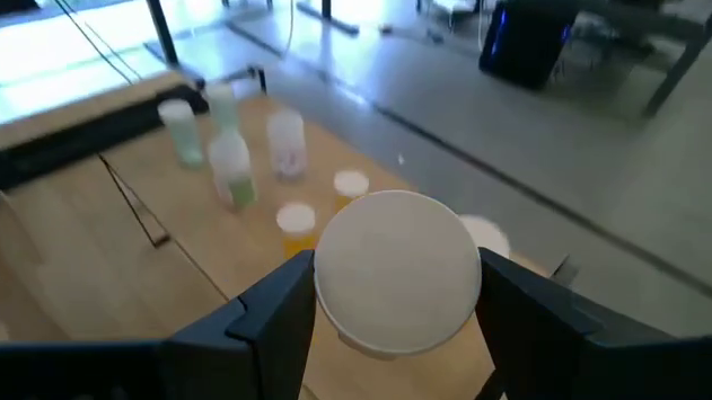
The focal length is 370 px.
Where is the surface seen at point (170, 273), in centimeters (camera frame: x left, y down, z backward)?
(22.5, 8.9, -44.6)

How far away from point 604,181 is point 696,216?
41.7 cm

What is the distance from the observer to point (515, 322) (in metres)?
0.079

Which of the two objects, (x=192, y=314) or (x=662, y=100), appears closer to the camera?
(x=192, y=314)

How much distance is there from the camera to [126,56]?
2409mm

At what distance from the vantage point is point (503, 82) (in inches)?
98.66

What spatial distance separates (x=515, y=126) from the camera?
214.3 cm

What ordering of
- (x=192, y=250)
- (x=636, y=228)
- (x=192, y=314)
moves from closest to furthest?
(x=192, y=250) < (x=192, y=314) < (x=636, y=228)

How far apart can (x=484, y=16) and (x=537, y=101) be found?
4.081 feet

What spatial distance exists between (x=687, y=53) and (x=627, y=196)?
1059mm

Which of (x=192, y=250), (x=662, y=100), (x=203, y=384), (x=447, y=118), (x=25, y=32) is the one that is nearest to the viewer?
(x=203, y=384)

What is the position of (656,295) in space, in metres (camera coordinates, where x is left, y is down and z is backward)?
(-1.168, 0.373, -1.387)

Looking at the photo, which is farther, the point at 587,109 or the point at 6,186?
the point at 587,109

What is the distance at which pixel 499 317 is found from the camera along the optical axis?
0.280 feet

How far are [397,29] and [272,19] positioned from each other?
1.038 metres

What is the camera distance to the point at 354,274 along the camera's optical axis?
0.096 m

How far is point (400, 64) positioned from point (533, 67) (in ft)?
2.948

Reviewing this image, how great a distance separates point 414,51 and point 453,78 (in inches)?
17.60

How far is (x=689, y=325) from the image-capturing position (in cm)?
130.8

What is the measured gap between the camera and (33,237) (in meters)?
0.471

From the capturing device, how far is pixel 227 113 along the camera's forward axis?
34.1 cm

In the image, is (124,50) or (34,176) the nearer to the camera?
(34,176)

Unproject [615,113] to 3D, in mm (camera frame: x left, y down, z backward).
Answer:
(-1676, -561, -2312)
